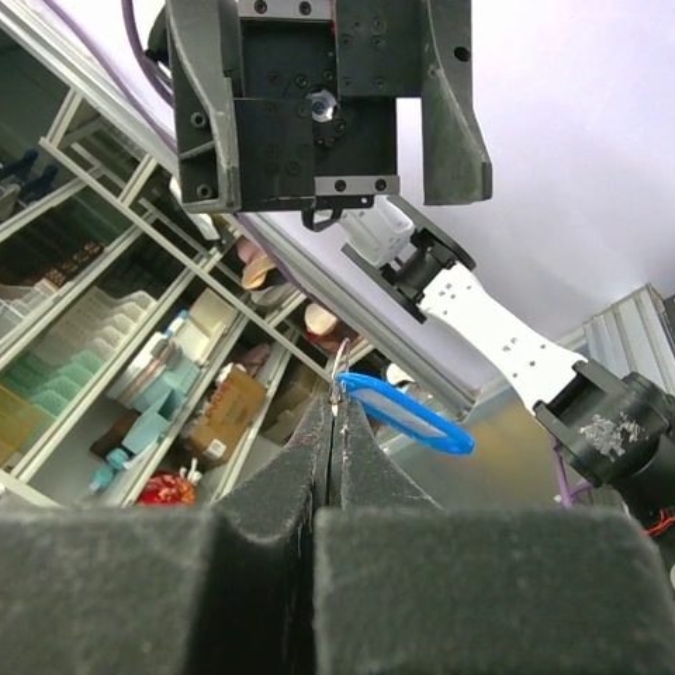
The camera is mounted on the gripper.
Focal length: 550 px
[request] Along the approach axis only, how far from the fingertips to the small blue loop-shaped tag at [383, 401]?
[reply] 7 millimeters.
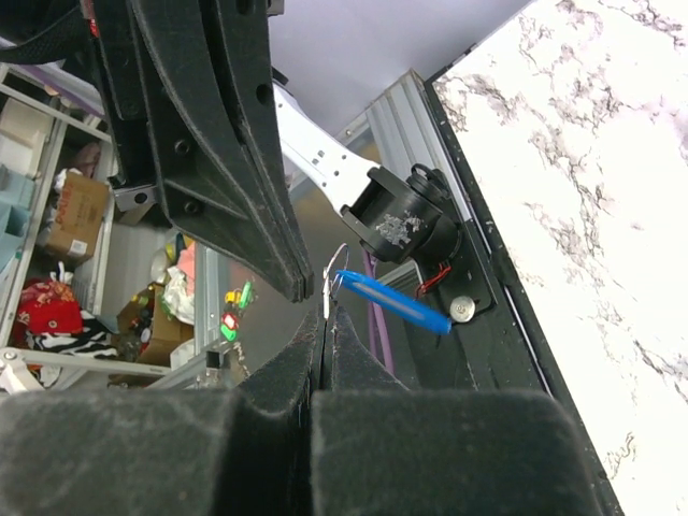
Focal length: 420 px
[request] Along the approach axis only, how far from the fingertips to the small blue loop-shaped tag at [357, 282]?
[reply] 5 millimeters.
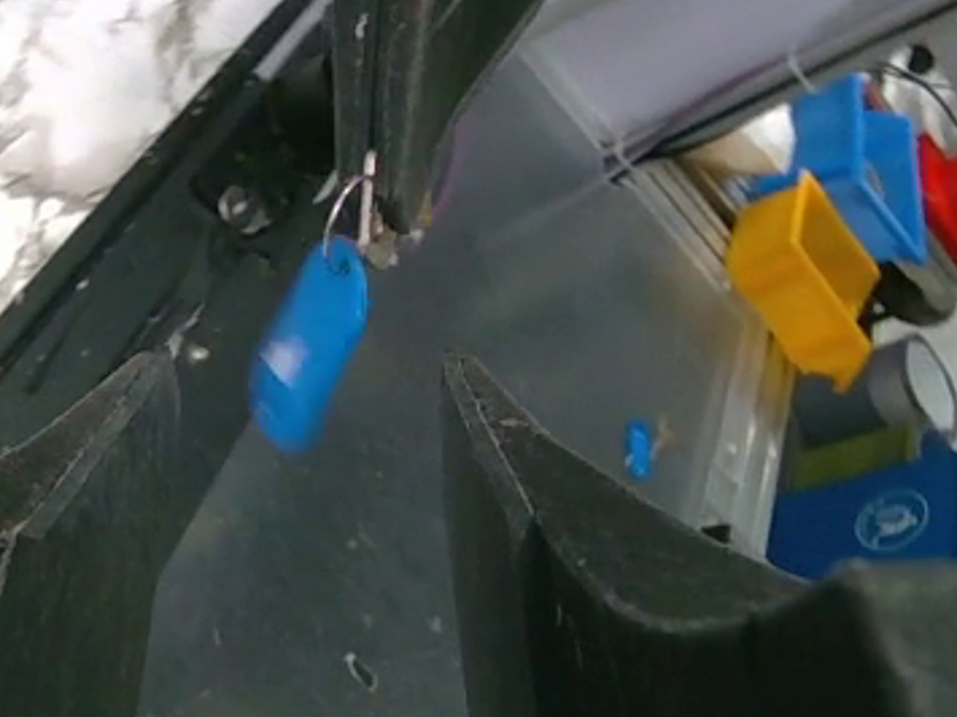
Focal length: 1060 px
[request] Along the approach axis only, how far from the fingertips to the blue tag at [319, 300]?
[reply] 34 millimeters.
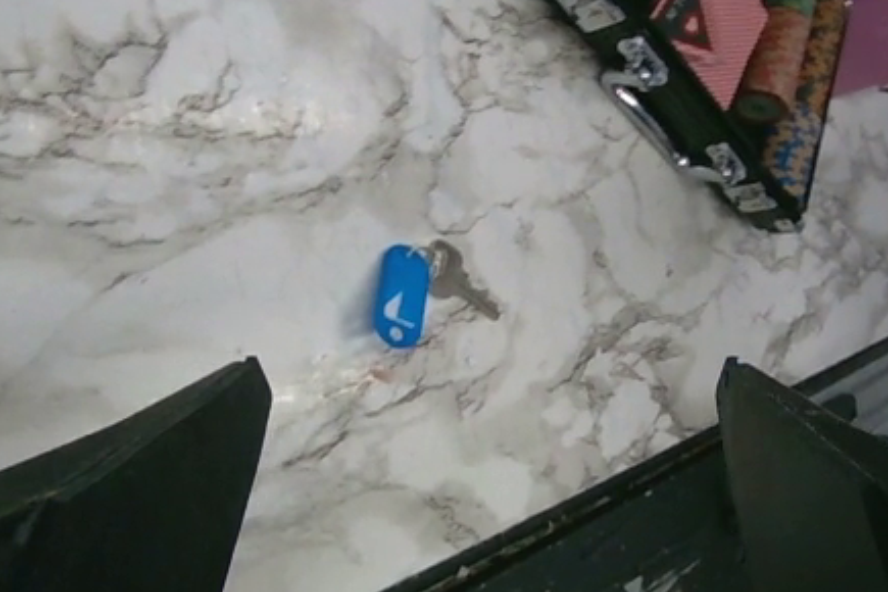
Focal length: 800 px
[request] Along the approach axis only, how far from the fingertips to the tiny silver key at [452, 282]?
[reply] 151 millimeters.
